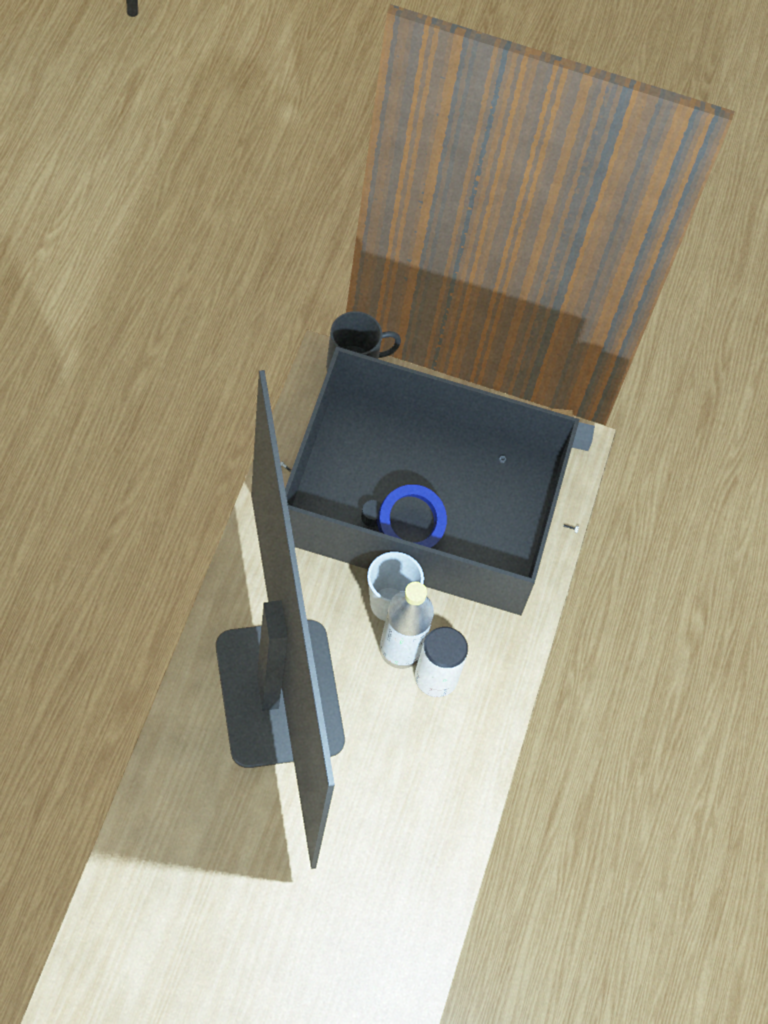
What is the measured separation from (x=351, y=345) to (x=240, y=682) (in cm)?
62.8

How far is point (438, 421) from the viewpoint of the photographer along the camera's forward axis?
2.860m

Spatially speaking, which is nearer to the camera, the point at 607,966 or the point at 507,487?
the point at 507,487

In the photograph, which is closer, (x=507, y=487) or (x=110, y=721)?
(x=507, y=487)

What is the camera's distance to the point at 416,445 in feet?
9.302

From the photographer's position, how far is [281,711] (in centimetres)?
259.7

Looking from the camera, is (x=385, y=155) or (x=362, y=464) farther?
(x=385, y=155)

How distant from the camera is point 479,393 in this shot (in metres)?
2.756

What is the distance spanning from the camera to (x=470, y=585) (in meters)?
2.676

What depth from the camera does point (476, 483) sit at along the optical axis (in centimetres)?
281.4

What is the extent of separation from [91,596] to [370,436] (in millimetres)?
913

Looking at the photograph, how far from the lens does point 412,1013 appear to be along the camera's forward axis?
2423mm

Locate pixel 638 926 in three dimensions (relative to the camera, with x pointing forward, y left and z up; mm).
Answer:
(3294, -478, -779)

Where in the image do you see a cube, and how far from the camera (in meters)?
[583, 436], 2.840 meters

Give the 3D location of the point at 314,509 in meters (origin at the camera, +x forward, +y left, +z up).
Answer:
(2.764, 0.110, 0.004)

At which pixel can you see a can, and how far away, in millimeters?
(441, 661), 2536 millimeters

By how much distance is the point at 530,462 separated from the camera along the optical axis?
9.321 feet

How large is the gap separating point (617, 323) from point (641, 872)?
1.042 metres

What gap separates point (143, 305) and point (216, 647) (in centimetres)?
138.1
